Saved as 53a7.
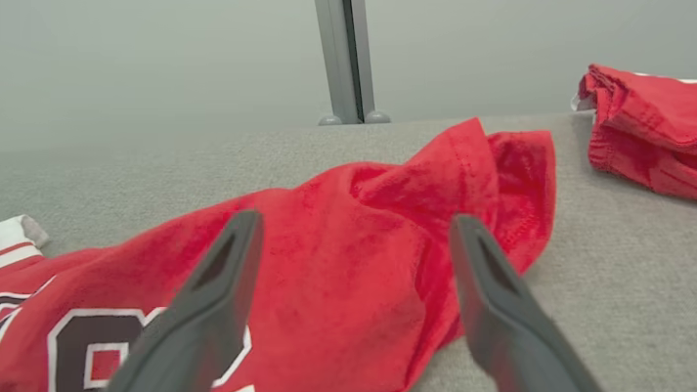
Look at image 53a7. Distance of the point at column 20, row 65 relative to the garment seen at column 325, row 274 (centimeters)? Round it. About 78 centimetres
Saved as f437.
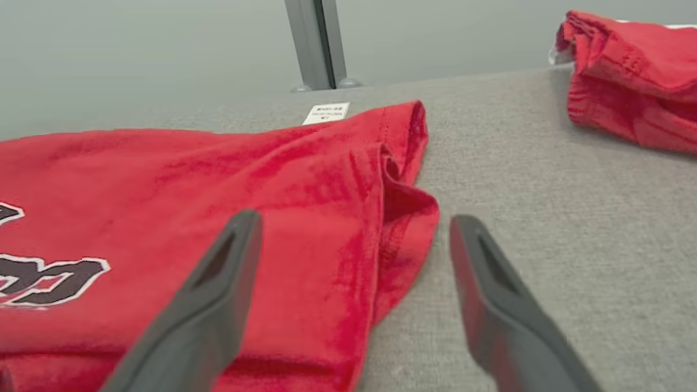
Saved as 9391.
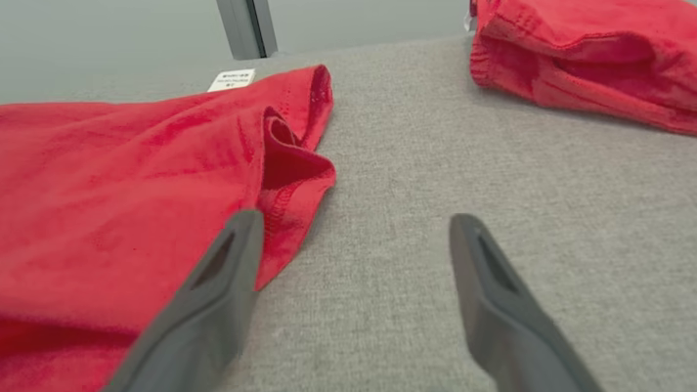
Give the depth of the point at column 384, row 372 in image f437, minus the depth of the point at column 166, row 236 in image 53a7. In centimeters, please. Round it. -4 centimetres
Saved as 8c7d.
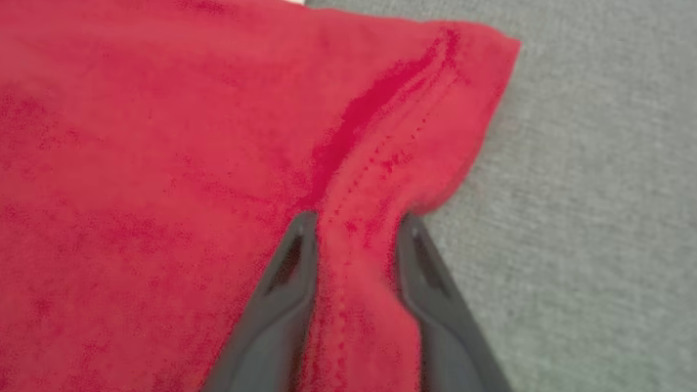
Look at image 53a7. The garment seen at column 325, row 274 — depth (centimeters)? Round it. About 18 centimetres
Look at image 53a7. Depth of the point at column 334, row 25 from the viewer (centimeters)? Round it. About 64 centimetres
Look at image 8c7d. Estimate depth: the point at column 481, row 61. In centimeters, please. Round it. About 11 centimetres
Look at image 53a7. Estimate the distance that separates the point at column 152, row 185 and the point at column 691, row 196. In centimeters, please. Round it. About 34 centimetres
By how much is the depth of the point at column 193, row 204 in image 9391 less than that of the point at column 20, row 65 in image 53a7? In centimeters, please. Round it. 54 centimetres
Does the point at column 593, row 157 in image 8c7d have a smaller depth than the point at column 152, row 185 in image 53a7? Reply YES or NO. YES
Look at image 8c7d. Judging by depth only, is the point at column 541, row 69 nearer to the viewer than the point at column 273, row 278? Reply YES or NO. NO
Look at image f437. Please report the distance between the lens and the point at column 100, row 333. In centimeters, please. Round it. About 15 centimetres
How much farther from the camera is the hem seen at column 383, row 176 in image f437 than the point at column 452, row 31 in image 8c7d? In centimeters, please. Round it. 8 centimetres
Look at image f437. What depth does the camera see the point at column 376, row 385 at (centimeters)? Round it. About 16 centimetres
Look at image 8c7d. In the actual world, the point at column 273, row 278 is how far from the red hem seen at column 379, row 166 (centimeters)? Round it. About 3 centimetres
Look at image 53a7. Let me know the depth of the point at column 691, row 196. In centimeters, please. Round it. About 25 centimetres
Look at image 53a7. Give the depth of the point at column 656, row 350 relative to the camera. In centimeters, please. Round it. About 18 centimetres
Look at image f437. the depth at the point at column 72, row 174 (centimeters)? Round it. About 27 centimetres
